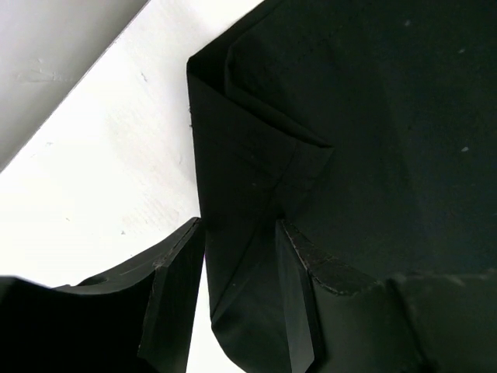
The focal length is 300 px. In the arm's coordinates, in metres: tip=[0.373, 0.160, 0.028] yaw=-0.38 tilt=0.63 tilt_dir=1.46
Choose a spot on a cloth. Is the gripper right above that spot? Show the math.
Cloth: at (256, 179)
Going straight down, the gripper lands at: (240, 221)
Error right in the picture: about 0.009 m
Error up in the picture: about 0.023 m
Picture right, in the arm's axes = (cos(yaw), sin(yaw)) = (cos(-0.38), sin(-0.38)) = (0.929, -0.371)
Picture up, in the arm's axes = (-sin(yaw), cos(yaw)) = (0.371, 0.929)
Move = error right * picture right + error up * picture up = 0.009 * (0.929, -0.371) + 0.023 * (0.371, 0.929) = (0.017, 0.018) m
Goal = tip + move = (0.373, 0.160) + (0.017, 0.018) = (0.390, 0.178) m
Length of the move = sqrt(0.017^2 + 0.018^2) = 0.025 m
Lined up (within 0.02 m)? 0.025 >= 0.02, so no
